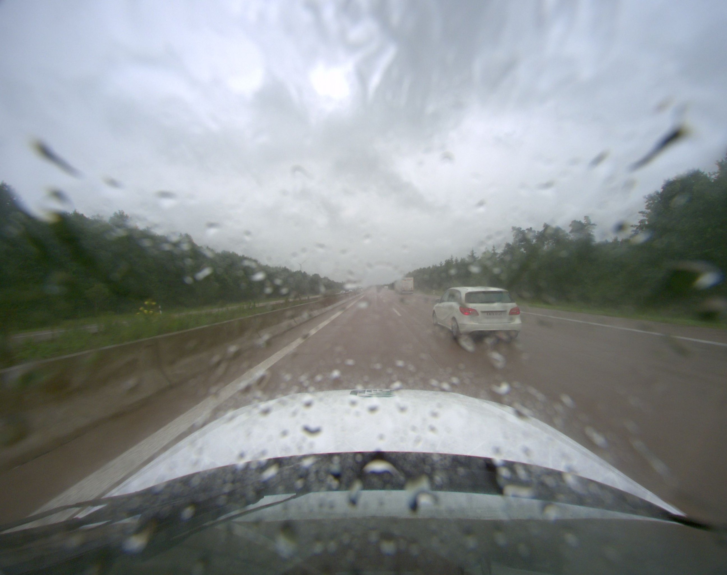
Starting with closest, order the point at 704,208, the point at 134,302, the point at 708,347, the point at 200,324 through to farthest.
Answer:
the point at 200,324 → the point at 708,347 → the point at 704,208 → the point at 134,302

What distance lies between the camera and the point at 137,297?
4722 cm

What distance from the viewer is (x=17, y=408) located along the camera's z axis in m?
2.58

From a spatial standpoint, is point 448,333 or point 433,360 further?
point 448,333

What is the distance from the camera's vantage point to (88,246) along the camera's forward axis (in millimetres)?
42187

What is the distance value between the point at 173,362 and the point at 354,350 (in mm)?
3590

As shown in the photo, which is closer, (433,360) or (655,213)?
(433,360)

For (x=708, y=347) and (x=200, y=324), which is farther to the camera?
(x=708, y=347)

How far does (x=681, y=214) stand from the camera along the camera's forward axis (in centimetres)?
2290

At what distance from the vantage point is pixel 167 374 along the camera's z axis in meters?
4.32

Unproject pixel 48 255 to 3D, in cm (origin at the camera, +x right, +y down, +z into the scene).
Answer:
(-4289, -394, 3642)

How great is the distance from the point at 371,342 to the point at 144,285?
57.3 metres

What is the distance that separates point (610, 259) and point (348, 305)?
123ft

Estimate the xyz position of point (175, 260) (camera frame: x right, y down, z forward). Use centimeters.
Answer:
(-4177, -533, 5885)

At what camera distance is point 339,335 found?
28.8 feet

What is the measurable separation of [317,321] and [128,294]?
51101 millimetres

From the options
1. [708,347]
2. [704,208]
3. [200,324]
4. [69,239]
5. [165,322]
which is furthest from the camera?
[69,239]

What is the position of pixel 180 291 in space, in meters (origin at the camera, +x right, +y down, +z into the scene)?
(-40.44, 1.20, 58.56)

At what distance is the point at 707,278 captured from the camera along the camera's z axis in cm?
2210

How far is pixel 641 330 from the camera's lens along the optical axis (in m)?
8.96

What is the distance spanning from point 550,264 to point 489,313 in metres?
40.9

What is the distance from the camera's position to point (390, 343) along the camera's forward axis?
7457 mm

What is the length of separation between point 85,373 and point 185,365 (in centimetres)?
154
